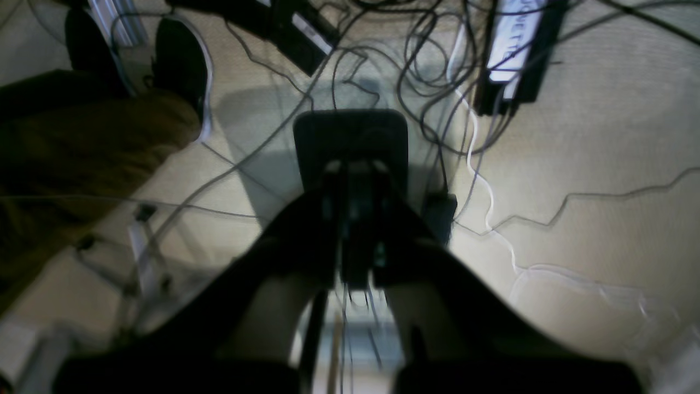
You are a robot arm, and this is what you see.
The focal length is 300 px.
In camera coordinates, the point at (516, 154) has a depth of twenty-six centimetres.
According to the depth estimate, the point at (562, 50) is twenty-one centimetres from the camera.
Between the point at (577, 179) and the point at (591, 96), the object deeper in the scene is the point at (577, 179).
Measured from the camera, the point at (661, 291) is thirty-two centimetres away.
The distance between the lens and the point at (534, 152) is twenty-six centimetres.
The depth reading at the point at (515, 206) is twenty-nine centimetres.
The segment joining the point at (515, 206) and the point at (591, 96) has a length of eleven centimetres.
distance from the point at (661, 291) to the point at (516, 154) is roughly twenty-four centimetres
